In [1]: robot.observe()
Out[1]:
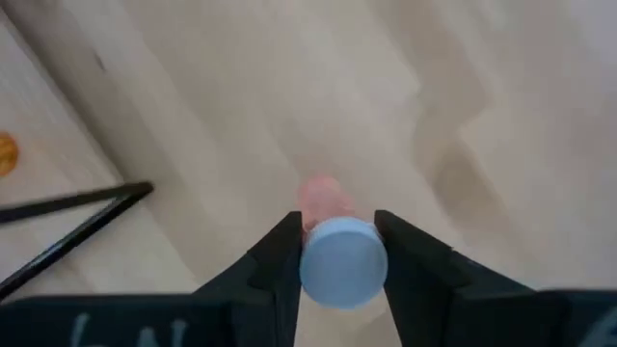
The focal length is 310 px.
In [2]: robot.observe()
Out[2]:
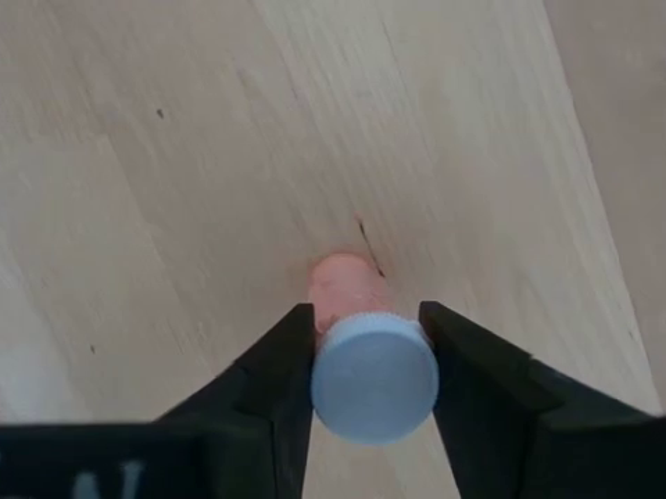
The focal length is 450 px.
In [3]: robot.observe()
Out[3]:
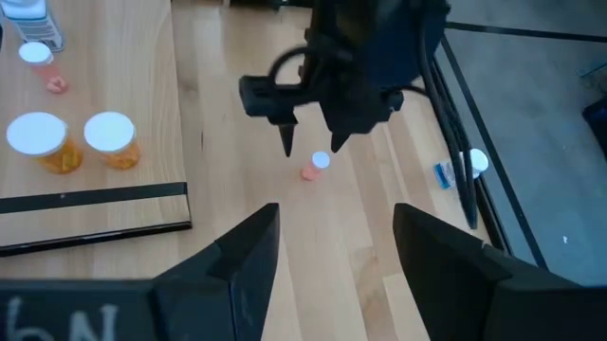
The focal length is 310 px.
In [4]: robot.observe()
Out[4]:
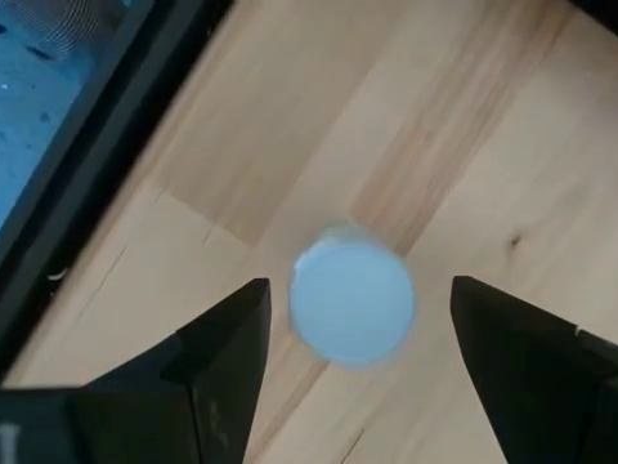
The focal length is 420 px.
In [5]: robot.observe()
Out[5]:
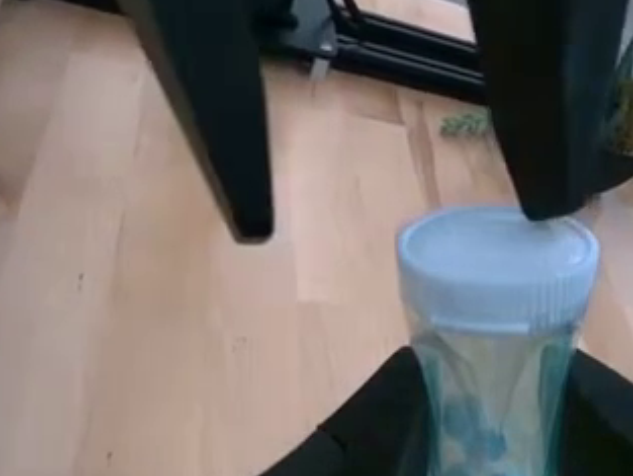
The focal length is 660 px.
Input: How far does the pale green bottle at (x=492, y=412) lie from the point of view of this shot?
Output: Estimated at 3.3 inches.
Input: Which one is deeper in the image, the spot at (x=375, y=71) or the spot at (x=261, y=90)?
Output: I'd go with the spot at (x=375, y=71).
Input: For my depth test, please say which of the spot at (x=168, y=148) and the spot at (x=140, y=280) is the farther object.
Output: Looks like the spot at (x=168, y=148).
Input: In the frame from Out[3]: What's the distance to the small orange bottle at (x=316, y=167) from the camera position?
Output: About 17.1 inches.
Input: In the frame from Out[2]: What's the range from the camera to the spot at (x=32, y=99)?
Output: It's roughly 5.6 inches from the lens.
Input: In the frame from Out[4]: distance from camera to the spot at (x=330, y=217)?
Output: It's about 5.8 inches away.
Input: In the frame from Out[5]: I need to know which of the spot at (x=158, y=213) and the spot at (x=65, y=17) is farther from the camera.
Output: I think the spot at (x=65, y=17).
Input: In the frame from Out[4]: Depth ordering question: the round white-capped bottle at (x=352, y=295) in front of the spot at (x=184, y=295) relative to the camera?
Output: Yes.
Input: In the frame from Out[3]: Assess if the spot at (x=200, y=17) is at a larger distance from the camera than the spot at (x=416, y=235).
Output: Yes.
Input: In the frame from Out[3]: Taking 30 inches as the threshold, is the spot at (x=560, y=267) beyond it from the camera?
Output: Yes.
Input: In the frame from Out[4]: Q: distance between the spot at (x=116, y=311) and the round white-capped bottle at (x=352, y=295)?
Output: Looks like 4.3 inches.
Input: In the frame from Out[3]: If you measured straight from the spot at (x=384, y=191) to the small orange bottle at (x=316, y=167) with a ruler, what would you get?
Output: Best guess: 6.2 inches.
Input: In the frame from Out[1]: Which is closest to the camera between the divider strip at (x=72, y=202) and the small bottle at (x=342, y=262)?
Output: It's the small bottle.
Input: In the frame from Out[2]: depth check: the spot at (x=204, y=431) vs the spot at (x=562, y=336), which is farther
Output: The spot at (x=562, y=336), it's more distant.
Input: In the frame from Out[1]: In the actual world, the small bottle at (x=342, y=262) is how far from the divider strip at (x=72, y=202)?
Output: Best guess: 7.9 inches.
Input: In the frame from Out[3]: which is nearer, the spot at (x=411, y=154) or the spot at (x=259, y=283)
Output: That would be the spot at (x=259, y=283).
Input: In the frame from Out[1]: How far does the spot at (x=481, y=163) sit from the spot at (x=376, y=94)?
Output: About 4.5 inches.
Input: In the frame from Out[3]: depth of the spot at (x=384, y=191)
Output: Approximately 20.7 inches.
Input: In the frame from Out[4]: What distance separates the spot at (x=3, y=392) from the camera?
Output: It's 1.4 inches away.
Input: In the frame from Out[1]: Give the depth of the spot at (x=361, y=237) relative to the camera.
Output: Around 3.4 inches.
